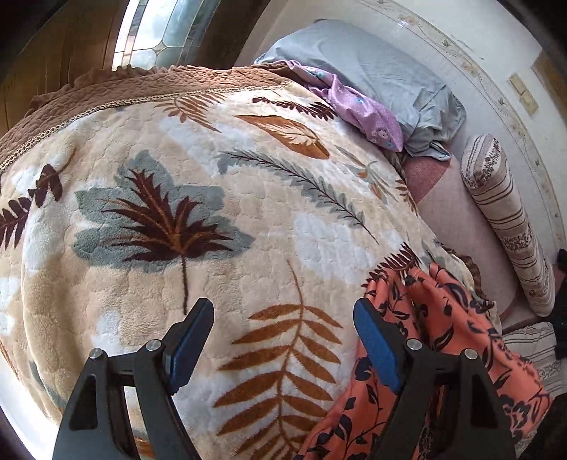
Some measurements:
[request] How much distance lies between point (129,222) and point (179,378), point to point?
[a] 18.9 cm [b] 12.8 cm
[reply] [b]
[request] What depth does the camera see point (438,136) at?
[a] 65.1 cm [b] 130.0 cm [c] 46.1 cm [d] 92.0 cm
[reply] [c]
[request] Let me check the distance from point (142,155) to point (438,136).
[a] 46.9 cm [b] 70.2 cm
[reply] [b]
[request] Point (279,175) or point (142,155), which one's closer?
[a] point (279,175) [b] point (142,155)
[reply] [b]
